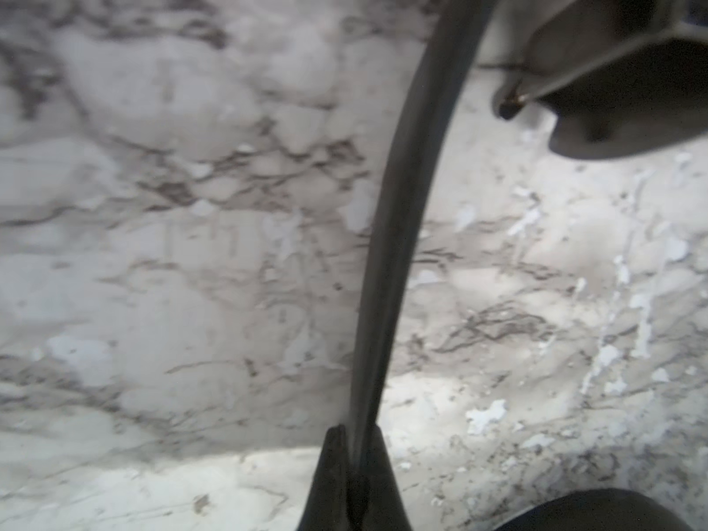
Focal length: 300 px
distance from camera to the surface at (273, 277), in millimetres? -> 82 mm
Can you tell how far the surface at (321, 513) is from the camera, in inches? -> 2.4 in
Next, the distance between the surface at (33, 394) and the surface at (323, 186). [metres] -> 0.096 m
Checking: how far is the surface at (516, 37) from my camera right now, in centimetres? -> 7.8 cm
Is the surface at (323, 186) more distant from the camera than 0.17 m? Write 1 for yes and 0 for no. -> 0
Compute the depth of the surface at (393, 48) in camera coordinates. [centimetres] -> 7.4 cm
